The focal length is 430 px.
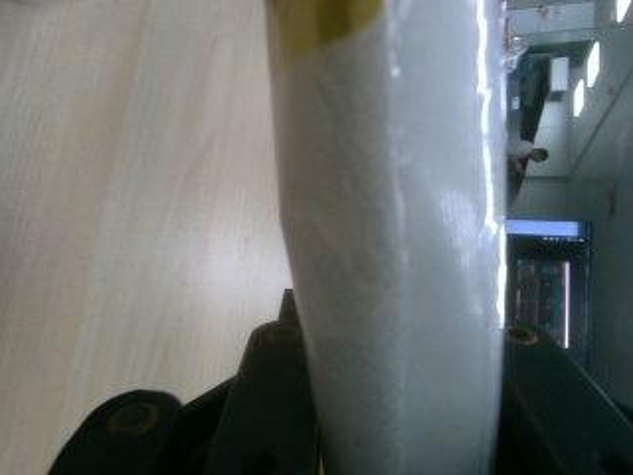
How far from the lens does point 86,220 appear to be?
205 mm

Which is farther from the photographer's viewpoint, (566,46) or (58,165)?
(566,46)

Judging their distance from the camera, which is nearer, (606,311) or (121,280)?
(121,280)

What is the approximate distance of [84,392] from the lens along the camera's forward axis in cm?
21.1

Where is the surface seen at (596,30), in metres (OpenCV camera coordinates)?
(2.321, -1.715, 3.433)

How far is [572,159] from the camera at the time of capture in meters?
3.580

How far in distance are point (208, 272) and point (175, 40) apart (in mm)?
146

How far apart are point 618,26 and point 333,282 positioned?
4.432 meters

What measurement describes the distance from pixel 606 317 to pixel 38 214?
4213 millimetres

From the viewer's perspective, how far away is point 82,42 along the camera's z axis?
0.640 feet

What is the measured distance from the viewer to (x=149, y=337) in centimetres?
25.0

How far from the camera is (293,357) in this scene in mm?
75

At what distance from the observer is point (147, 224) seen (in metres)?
0.242

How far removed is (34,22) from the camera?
175 mm

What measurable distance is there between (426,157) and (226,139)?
0.888 ft

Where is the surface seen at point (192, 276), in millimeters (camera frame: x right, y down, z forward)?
(-80, 25, 284)

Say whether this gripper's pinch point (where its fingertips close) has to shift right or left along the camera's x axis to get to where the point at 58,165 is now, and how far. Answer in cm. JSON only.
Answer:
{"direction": "left", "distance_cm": 12.5}

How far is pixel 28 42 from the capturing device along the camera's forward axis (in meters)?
0.173

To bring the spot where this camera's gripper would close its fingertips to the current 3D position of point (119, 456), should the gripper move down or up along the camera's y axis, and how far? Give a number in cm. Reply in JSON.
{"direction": "down", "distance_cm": 2.2}

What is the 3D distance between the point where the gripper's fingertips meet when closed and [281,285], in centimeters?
30.7

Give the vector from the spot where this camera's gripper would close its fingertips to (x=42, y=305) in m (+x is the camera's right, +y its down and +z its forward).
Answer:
(-0.131, 0.023, 0.076)

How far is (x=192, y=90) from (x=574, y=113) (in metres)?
4.108

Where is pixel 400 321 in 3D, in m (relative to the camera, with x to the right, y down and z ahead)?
(0.011, 0.011, 0.057)

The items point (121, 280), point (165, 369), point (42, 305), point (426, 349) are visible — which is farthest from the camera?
point (165, 369)

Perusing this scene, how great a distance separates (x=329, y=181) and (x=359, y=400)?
3.1 centimetres

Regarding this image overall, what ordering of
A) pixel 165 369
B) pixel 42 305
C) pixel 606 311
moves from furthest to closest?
1. pixel 606 311
2. pixel 165 369
3. pixel 42 305

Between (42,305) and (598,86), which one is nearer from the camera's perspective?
(42,305)
